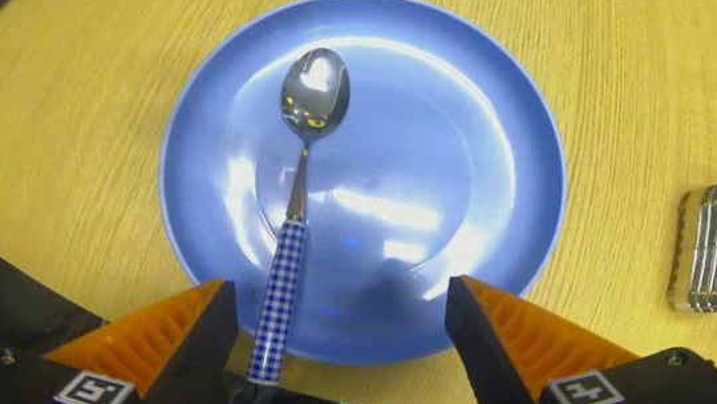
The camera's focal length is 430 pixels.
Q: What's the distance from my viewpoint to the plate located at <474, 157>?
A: 23.1 cm.
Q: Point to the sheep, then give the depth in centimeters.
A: This photo doesn't show any sheep.
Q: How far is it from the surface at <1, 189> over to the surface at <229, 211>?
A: 16.5 cm.
